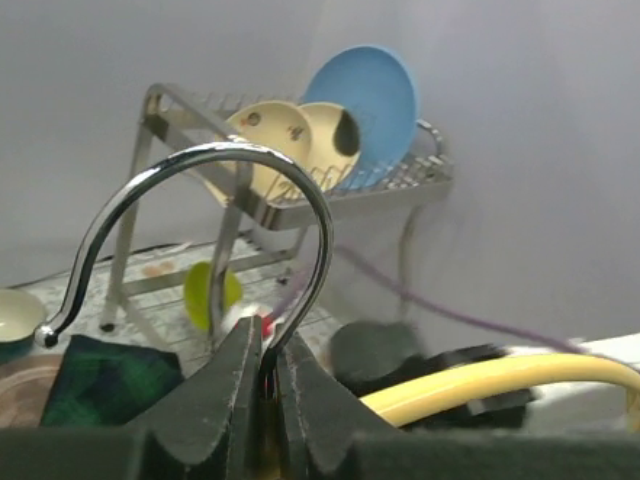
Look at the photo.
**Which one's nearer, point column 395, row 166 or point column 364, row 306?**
point column 395, row 166

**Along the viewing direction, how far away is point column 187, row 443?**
0.070 meters

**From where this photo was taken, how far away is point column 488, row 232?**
0.920 meters

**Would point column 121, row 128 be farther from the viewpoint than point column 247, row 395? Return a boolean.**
true

